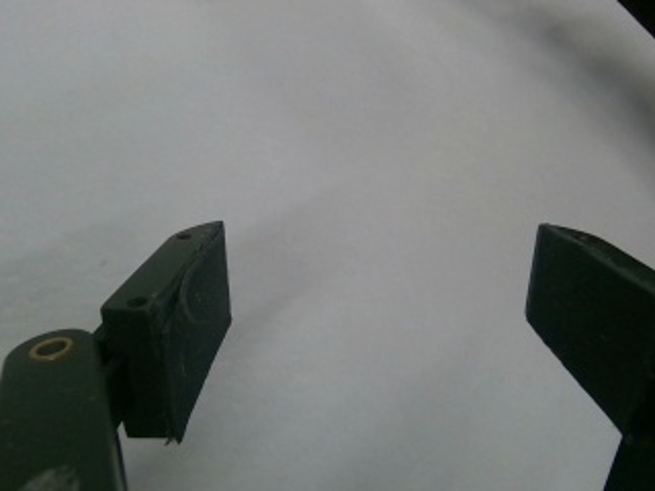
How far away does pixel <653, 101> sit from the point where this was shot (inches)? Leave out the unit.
15.3

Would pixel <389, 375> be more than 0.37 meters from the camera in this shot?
No.

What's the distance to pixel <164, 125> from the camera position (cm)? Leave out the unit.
16.9

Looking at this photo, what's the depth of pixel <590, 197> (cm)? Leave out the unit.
27.7

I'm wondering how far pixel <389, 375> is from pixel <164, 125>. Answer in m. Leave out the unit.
0.127

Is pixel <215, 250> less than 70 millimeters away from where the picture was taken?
No.

